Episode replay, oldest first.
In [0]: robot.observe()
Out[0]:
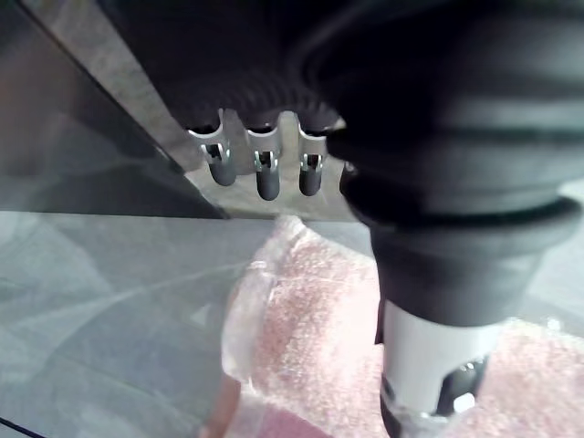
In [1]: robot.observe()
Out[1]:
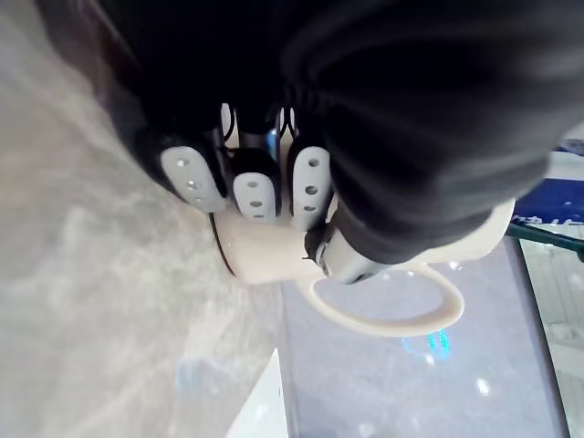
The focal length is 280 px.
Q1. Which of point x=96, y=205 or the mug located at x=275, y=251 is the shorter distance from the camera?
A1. point x=96, y=205

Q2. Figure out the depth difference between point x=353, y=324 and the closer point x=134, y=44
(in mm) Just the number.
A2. 140

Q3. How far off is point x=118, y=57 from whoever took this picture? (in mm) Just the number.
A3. 86

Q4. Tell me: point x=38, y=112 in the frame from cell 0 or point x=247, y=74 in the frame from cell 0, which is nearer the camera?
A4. point x=247, y=74 in the frame from cell 0

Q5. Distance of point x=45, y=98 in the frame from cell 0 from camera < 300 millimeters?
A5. yep

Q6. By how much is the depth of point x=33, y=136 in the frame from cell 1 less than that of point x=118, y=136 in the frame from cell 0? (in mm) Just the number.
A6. 142

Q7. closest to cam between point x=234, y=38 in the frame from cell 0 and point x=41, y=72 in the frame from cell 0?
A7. point x=234, y=38 in the frame from cell 0

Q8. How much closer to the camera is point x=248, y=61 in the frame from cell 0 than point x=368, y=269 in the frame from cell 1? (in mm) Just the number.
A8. 35

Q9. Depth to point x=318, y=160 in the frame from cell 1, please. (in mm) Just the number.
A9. 83

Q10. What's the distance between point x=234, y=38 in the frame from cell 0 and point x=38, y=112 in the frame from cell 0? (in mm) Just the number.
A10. 206

